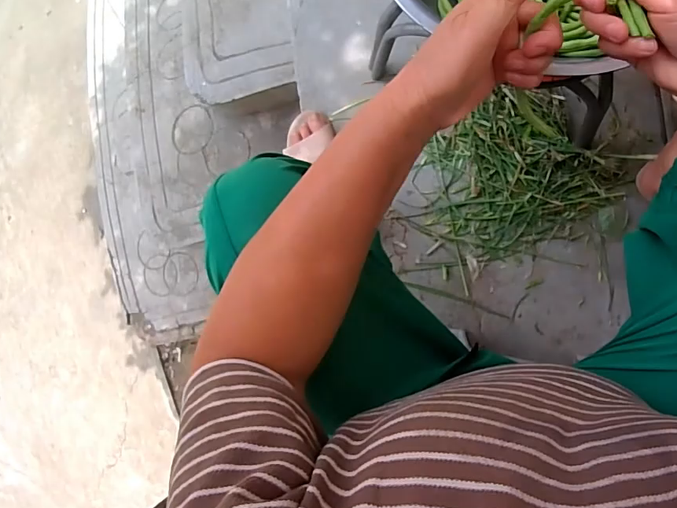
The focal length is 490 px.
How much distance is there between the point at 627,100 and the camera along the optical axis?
731mm

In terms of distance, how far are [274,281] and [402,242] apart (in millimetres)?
563

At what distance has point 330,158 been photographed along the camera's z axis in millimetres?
301

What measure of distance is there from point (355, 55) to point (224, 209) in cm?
56.4

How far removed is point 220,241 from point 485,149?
1.824 feet

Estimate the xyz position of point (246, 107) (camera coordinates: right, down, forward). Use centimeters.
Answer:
(-23.3, -35.2, 111.8)

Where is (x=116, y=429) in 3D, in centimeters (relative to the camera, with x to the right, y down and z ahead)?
(-96.7, 65.0, 178.3)

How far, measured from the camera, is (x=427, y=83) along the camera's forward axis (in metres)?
0.271

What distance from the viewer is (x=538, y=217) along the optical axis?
78.5 centimetres

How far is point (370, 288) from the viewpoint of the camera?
41.6 cm

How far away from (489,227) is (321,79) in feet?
1.320

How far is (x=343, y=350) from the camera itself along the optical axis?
1.303ft

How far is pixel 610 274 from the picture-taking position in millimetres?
772

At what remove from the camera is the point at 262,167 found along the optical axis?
390 mm

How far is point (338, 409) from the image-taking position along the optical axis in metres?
0.392

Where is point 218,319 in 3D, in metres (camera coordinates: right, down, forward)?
(-0.083, 0.041, 0.323)
